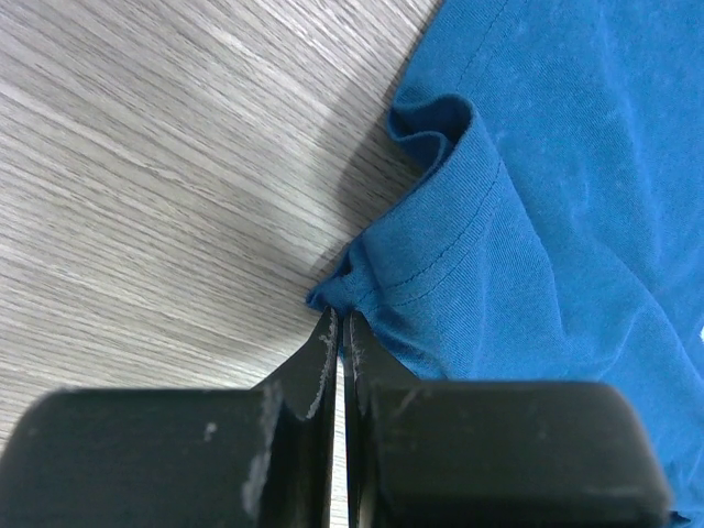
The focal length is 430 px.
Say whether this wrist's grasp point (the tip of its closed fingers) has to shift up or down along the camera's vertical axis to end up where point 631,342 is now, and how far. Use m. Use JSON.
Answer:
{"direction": "down", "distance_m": 0.024}

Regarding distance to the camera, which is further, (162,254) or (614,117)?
(614,117)

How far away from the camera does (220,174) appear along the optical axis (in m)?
0.123

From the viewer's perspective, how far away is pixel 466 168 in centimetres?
13.8

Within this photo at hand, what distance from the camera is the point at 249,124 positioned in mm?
122

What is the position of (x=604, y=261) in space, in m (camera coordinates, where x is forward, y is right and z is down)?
(0.203, 0.119, -0.002)

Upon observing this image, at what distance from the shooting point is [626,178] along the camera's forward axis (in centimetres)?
19.0

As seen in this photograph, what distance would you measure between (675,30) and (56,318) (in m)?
0.249

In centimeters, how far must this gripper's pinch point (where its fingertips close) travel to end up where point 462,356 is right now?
5.2

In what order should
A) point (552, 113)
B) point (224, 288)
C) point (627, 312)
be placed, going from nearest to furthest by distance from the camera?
point (224, 288) → point (552, 113) → point (627, 312)

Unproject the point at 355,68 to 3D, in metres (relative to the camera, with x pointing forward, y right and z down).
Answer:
(0.130, 0.001, -0.060)

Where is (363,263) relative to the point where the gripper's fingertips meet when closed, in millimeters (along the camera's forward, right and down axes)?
(-4, 7, -19)

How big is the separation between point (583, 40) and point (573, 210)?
0.217 feet

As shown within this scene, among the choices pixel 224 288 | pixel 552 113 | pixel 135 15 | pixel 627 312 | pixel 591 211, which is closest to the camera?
pixel 135 15

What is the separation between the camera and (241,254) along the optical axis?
0.434 ft

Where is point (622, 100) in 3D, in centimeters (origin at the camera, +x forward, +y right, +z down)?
(17.5, 11.0, -6.8)

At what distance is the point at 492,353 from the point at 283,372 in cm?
12.5

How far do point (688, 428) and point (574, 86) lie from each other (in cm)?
27.1

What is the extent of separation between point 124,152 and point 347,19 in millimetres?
72

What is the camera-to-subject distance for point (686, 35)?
0.591 feet

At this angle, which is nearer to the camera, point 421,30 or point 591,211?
point 421,30

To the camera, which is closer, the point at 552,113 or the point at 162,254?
the point at 162,254

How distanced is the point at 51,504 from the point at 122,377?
0.369 feet

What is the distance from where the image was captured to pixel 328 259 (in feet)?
0.477

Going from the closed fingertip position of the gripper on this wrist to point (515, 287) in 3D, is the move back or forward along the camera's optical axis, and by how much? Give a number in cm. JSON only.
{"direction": "forward", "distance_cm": 2.9}

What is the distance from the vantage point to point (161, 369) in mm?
133

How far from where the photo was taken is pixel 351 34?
0.413ft
